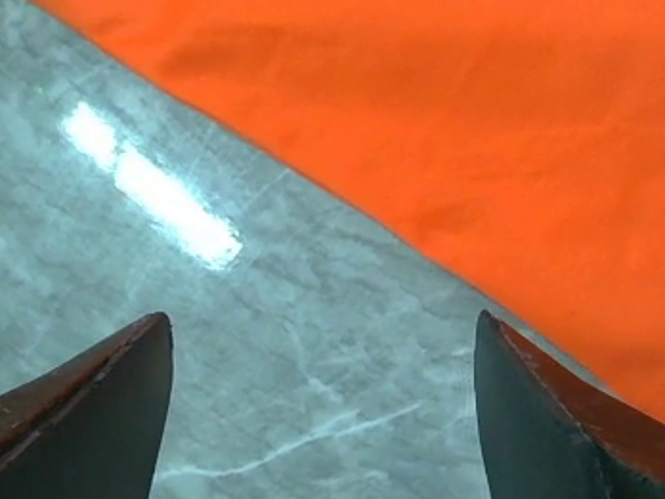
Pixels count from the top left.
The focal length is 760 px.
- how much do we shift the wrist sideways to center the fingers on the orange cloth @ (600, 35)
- It comes to 8.5 centimetres to the right.
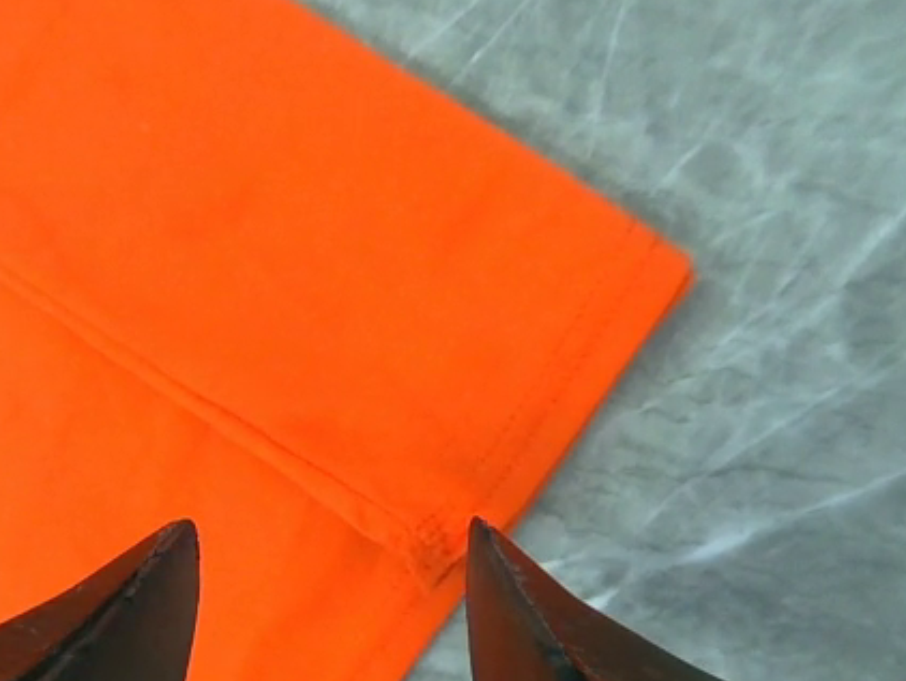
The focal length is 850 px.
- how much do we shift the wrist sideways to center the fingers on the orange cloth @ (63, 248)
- It comes to 7.5 centimetres to the left.
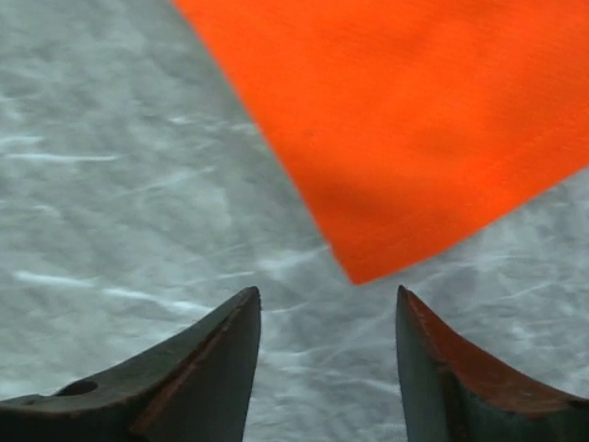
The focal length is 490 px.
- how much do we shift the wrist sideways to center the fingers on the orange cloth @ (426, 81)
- It comes to 2.8 centimetres to the right.
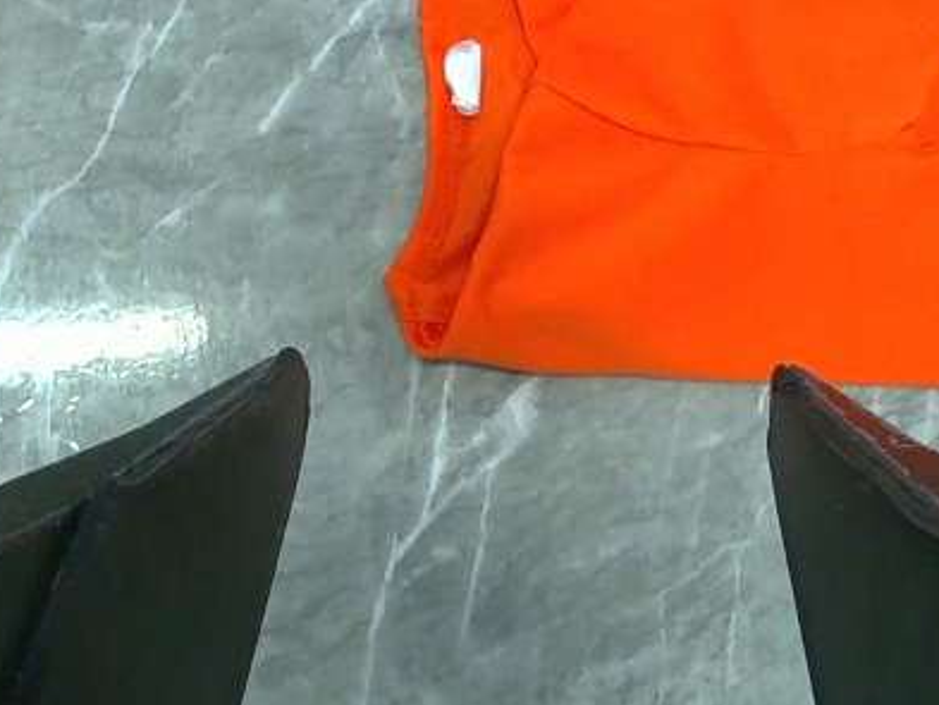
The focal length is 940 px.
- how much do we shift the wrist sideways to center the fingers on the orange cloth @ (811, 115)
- It comes to 10.2 centimetres to the right.
